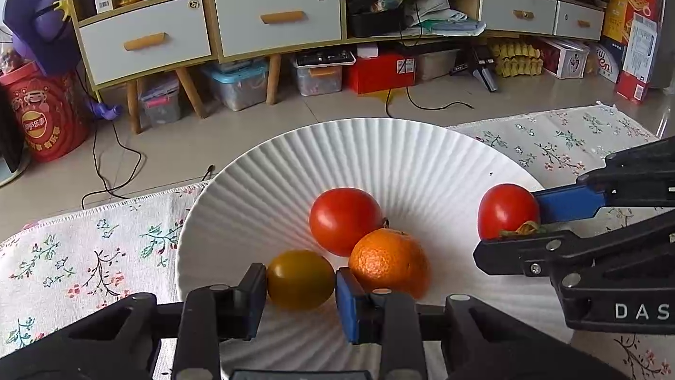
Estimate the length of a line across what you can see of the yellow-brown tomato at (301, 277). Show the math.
True span ≈ 2.5 cm
Edges: (301, 249), (301, 310)
Span in pixels = 310 − 249 = 61 px
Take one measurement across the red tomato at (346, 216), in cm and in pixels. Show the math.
True span ≈ 3.7 cm
Edges: (315, 240), (373, 197)
Span in pixels = √((373 − 315)² + (240 − 197)²) = 72 px
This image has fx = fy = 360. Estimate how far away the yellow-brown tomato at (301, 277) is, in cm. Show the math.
Depth = focal length × true span / span in pixels = 360 × 2.5 / 61 = 14.8 cm
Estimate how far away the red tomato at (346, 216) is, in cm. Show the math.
Depth = focal length × true span / span in pixels = 360 × 3.7 / 72 = 18.5 cm
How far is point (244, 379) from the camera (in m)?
0.060
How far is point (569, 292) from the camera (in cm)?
8.0
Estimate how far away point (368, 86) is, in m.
1.061
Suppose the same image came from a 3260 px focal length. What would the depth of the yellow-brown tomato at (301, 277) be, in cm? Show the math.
Depth = focal length × true span / span in pixels = 3260 × 2.5 / 61 = 133.6 cm
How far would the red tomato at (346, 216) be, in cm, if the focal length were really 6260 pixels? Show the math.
Depth = focal length × true span / span in pixels = 6260 × 3.7 / 72 = 321.7 cm
